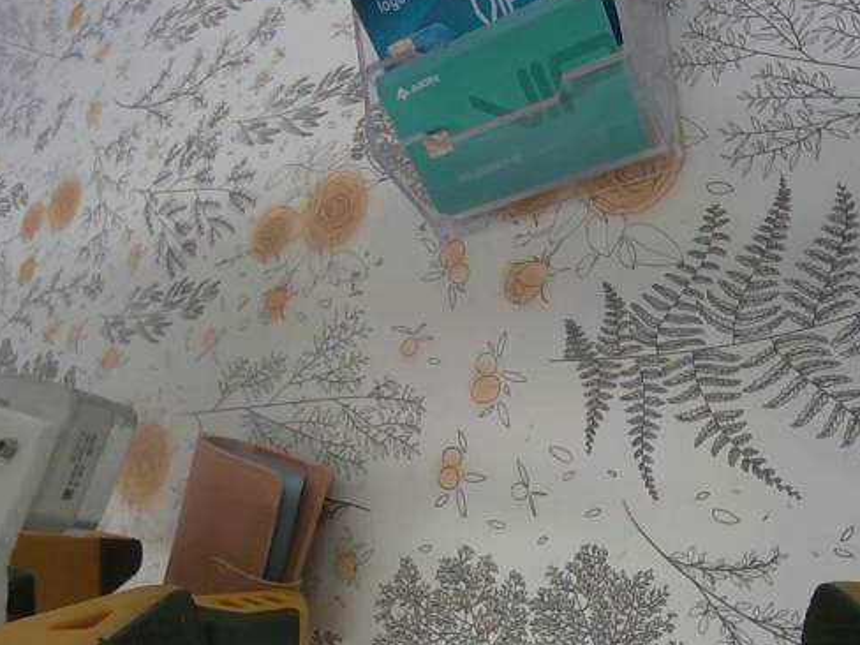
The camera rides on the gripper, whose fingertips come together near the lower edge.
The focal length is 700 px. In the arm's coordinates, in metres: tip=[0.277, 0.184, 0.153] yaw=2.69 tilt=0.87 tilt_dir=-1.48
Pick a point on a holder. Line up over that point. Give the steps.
Holder: pixel (242, 513)
Where the gripper would land: (745, 579)
Gap right in the image ~ -0.173 m
Gap up in the image ~ 0.023 m
Image right, in the arm's axes = (cos(yaw), sin(yaw)) = (cos(2.69), sin(2.69)) = (-0.900, 0.436)
Image up, in the arm's axes = (-sin(yaw), cos(yaw)) = (-0.436, -0.900)
Move = gap right * image right + gap up * image up = -0.173 * (-0.900, 0.436) + 0.023 * (-0.436, -0.900) = (0.146, -0.096) m
New position = tip + move = (0.277, 0.184) + (0.146, -0.096) = (0.423, 0.088) m
Distance to move = sqrt(0.146**2 + (-0.096)**2) = 0.175 m
Lined up to begin with (within 0.02 m)? 0.175 >= 0.02, so no
